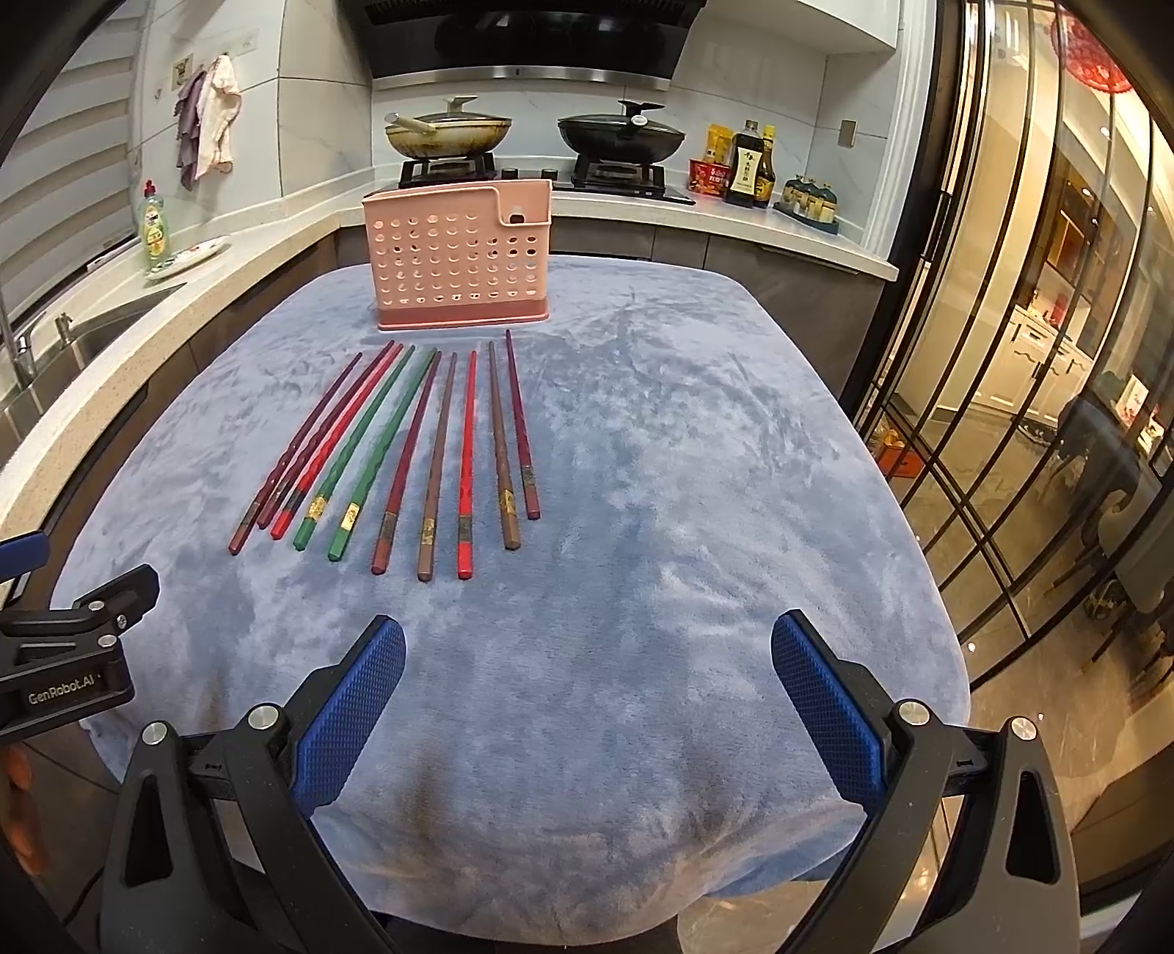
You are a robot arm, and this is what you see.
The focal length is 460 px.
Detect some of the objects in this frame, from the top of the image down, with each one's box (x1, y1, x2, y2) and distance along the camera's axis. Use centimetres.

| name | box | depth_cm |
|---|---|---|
| black wok with lid | [385, 95, 511, 160] | 75.4 |
| black wok with lid | [558, 100, 685, 165] | 80.2 |
| dish soap bottle | [725, 120, 765, 207] | 90.2 |
| dish soap bottle | [754, 125, 776, 208] | 102.1 |
| gas stove | [376, 153, 695, 205] | 95.9 |
| pink plastic basket | [363, 179, 552, 330] | 38.2 |
| red chopstick | [506, 329, 541, 520] | 25.7 |
| brown chopstick | [489, 341, 522, 550] | 24.1 |
| red chopstick | [270, 344, 404, 540] | 24.1 |
| green chopstick | [293, 346, 415, 551] | 25.6 |
| green chopstick | [327, 349, 437, 561] | 22.7 |
| red chopstick | [457, 351, 477, 580] | 24.0 |
| red chopstick | [371, 351, 442, 575] | 23.5 |
| brown chopstick | [417, 353, 457, 582] | 22.7 |

